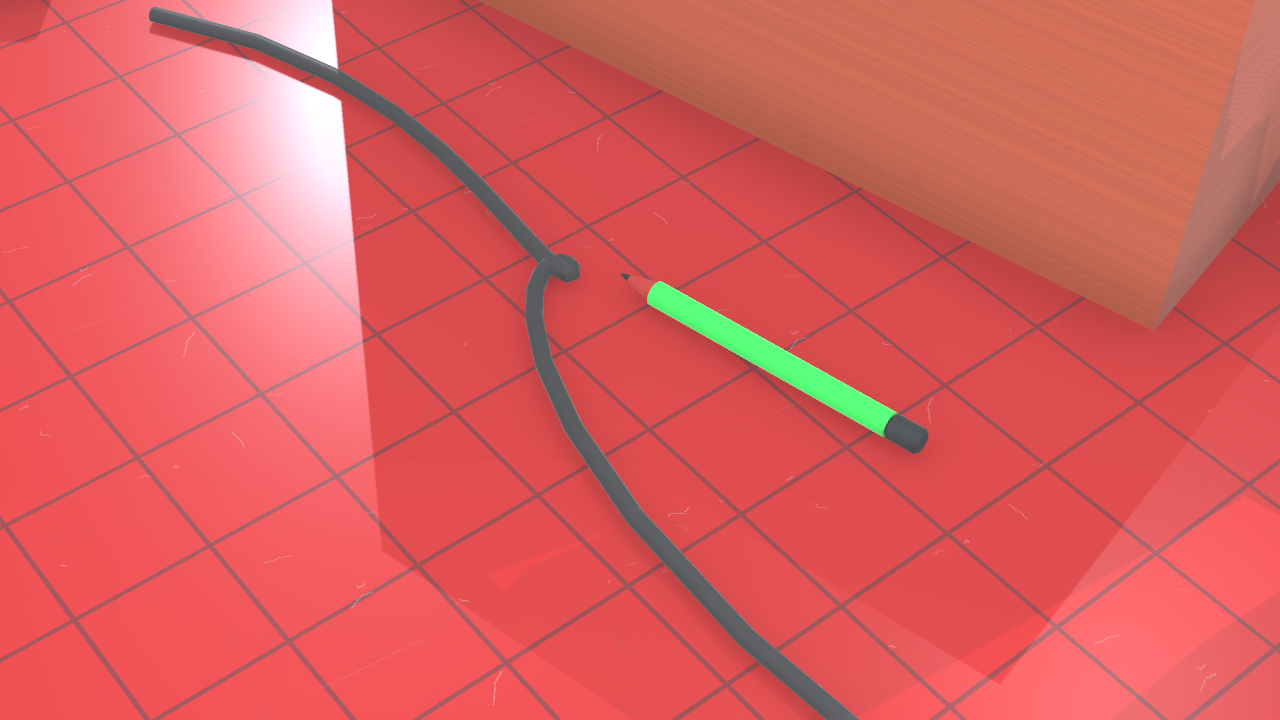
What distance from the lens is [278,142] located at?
712mm

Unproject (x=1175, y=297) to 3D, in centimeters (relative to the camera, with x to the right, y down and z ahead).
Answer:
(18.7, -2.2, 65.4)

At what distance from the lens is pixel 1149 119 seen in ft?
1.971

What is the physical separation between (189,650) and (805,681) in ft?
0.589

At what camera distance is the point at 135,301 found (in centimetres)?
64.9

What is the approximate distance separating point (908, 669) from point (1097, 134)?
19.3cm

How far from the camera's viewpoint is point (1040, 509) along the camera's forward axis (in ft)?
1.944

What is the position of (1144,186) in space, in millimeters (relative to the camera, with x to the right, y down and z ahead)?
(166, -57, 617)

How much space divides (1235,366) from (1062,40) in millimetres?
130

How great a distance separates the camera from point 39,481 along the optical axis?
1.940ft

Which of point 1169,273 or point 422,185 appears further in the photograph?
point 422,185

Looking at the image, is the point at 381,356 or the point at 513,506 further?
the point at 381,356

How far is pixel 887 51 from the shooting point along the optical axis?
0.654m

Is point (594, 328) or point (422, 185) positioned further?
point (422, 185)

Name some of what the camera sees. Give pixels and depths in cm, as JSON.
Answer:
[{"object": "pen", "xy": [782, 364], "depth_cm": 62.4}]

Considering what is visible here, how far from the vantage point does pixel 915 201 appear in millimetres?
687

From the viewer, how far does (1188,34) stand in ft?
1.882

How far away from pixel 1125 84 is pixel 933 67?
0.238ft
